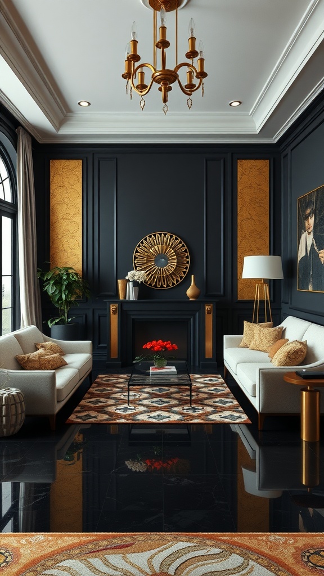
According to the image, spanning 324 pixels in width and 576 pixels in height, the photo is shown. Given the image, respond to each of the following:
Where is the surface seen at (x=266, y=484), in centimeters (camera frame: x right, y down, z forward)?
(66, 124, 280)

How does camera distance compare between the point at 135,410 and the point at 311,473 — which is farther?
the point at 135,410

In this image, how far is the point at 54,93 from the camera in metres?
5.44

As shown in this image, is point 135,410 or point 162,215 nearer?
point 135,410

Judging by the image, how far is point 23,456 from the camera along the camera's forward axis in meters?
3.28

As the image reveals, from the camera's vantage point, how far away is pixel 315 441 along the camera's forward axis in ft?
11.7

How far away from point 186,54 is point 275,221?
12.8 feet

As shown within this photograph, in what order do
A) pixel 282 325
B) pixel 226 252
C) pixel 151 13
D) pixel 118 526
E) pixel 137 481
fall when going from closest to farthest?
1. pixel 118 526
2. pixel 137 481
3. pixel 151 13
4. pixel 282 325
5. pixel 226 252

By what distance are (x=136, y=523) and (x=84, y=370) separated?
2.80 m

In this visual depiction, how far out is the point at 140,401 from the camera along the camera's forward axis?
185 inches

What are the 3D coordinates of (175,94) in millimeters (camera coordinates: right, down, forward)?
(172, -2415, 5535)

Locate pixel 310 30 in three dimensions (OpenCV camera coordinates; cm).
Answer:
(131, -228, 393)

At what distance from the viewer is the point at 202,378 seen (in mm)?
5746

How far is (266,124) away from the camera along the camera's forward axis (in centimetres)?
594

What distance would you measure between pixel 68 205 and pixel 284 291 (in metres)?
3.53

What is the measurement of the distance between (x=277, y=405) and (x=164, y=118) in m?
4.30

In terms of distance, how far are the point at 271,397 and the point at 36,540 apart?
2.31 meters

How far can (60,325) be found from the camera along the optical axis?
6.30m

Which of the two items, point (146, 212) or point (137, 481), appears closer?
point (137, 481)

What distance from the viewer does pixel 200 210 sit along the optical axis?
6871 millimetres

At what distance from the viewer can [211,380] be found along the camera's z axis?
5.65m

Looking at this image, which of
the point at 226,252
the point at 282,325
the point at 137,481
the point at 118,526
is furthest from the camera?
the point at 226,252

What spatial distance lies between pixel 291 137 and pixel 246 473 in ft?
15.7
